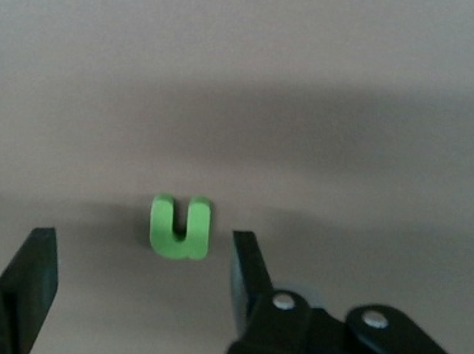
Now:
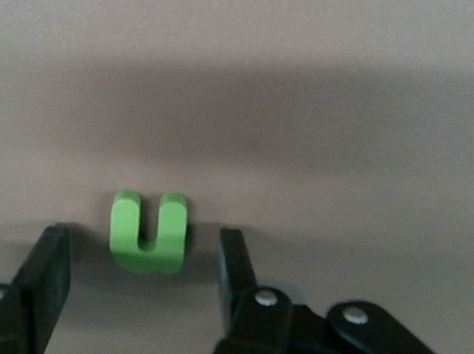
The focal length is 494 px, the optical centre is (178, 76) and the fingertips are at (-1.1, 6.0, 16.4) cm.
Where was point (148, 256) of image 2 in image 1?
[179, 244]
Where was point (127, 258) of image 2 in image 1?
[162, 245]
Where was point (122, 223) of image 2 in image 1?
[159, 217]
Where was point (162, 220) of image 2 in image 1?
[190, 215]
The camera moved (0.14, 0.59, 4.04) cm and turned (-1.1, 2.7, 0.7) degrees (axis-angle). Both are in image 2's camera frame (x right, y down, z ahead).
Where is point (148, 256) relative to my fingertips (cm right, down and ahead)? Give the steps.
In image 1: (179, 244)
Lens distortion: small
Without the rotation = (179, 244) rotated by (1.1, -2.7, -0.7) degrees = (158, 234)
Disparity in y = 234 − 256 = -22 px
Pixels from centre = 234 − 76 = 158 px
Depth = (focal length × move down − pixels from centre × move ahead) ÷ disparity = (494 × 0.59 − 158 × 4.04) ÷ (-22) = (291.46 − 638.32) ÷ (-22) = -346.86 ÷ (-22) = 15.8 cm
Right of the camera = (x − centre x) × depth ÷ focal length = (148 − 178) × 15.8 ÷ 494 = -1.0 cm
Down from the camera = (y − centre y) × depth ÷ focal length = (256 − 76) × 15.8 ÷ 494 = 5.8 cm
From the fingertips = (right, down, depth) − fingertips = (-1.0, 5.8, 15.8) − (-1.1, 6.0, 16.4) = (0.1, -0.2, -0.6) cm
Is that point where the fingertips would close? yes
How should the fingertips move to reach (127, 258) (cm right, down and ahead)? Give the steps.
In image 1: (162, 245)
Lens distortion: small
Without the rotation = (162, 245) rotated by (1.1, -2.7, -0.7) degrees = (141, 235)
Disparity in y = 235 − 258 = -23 px
Pixels from centre = 235 − 76 = 159 px
Depth = (focal length × move down − pixels from centre × move ahead) ÷ disparity = (494 × 0.59 − 159 × 4.04) ÷ (-23) = (291.46 − 642.36) ÷ (-23) = -350.9 ÷ (-23) = 15.3 cm
Right of the camera = (x − centre x) × depth ÷ focal length = (127 − 178) × 15.3 ÷ 494 = -1.6 cm
Down from the camera = (y − centre y) × depth ÷ focal length = (258 − 76) × 15.3 ÷ 494 = 5.6 cm
From the fingertips = (right, down, depth) − fingertips = (-1.6, 5.6, 15.3) − (-1.1, 6.0, 16.4) = (-0.5, -0.4, -1.1) cm
Is that point where the fingertips would close? yes
